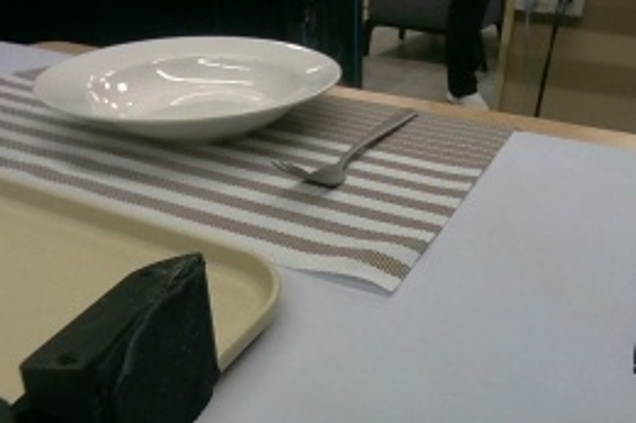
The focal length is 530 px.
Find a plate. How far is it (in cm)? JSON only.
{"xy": [184, 89], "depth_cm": 44.4}
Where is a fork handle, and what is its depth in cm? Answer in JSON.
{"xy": [404, 116], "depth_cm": 43.2}
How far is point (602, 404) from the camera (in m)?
0.19
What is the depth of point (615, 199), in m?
0.33
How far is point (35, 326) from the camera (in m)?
0.21
